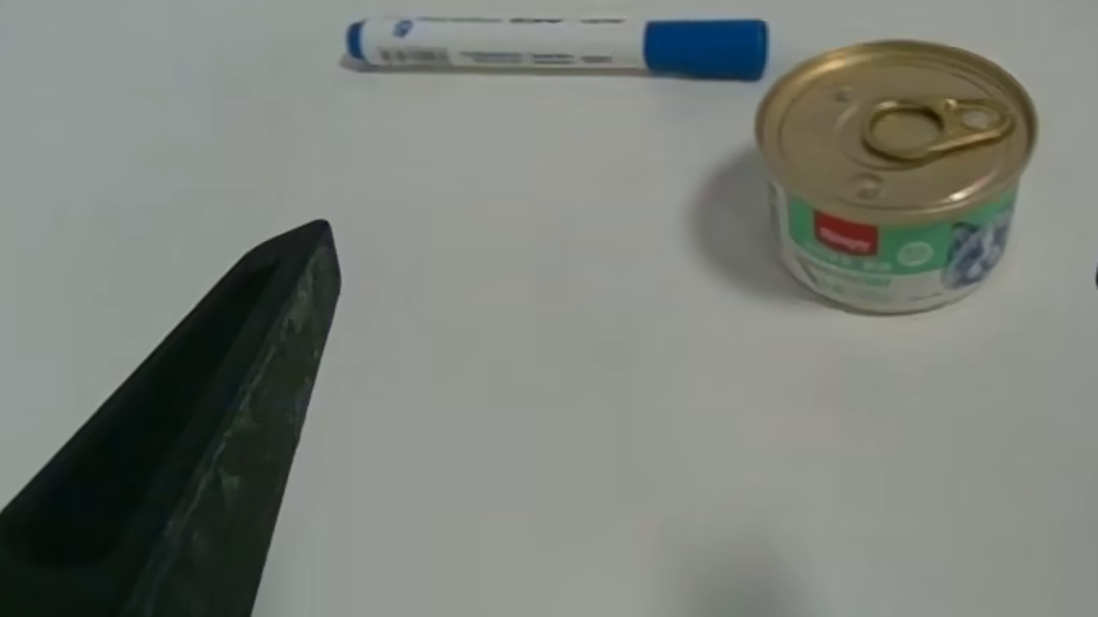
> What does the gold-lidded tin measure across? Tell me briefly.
Close to 60 mm.
